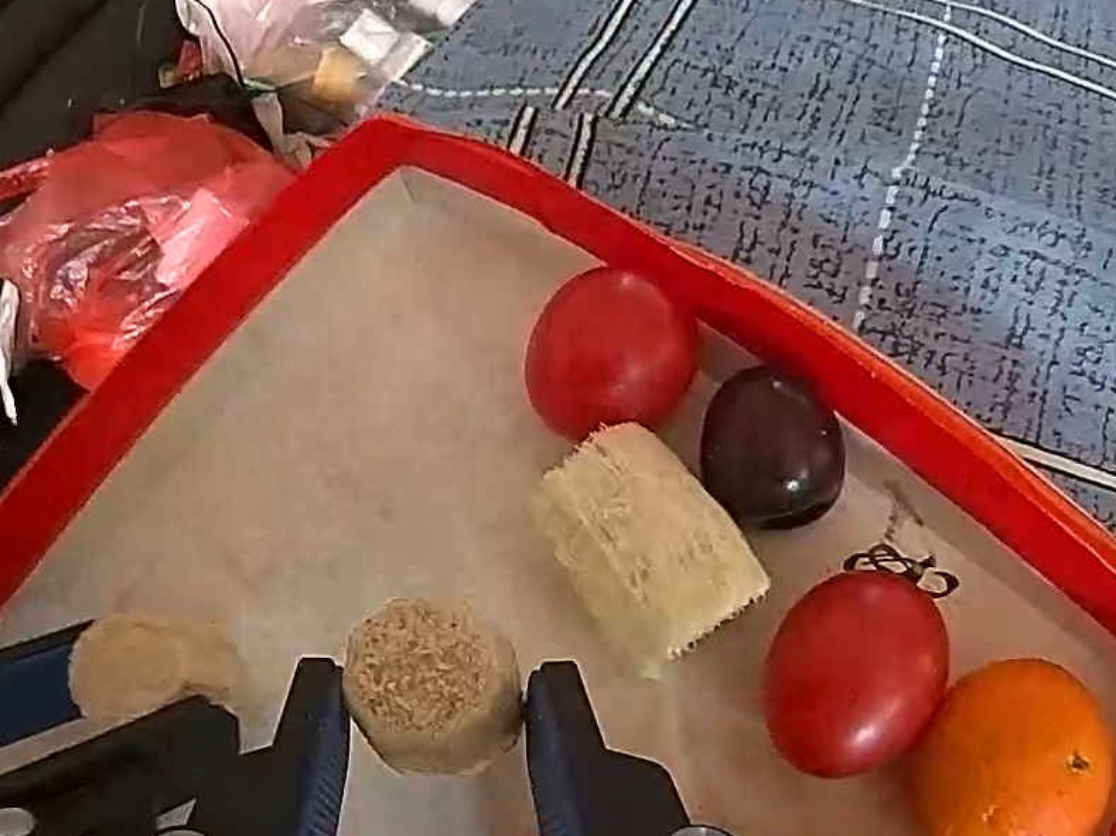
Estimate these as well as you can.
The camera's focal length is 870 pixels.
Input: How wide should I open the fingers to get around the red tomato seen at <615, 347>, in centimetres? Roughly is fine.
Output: A gripper closing on the red tomato seen at <615, 347> needs an opening of about 3 cm.
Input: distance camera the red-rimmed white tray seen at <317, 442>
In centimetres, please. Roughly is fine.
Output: The red-rimmed white tray seen at <317, 442> appears at a camera distance of 17 cm.
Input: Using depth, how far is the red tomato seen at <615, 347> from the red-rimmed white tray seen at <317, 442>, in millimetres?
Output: The direct distance between the red tomato seen at <615, 347> and the red-rimmed white tray seen at <317, 442> works out to 65 mm.
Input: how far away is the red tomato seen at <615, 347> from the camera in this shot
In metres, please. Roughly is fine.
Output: The depth of the red tomato seen at <615, 347> is 0.14 m.
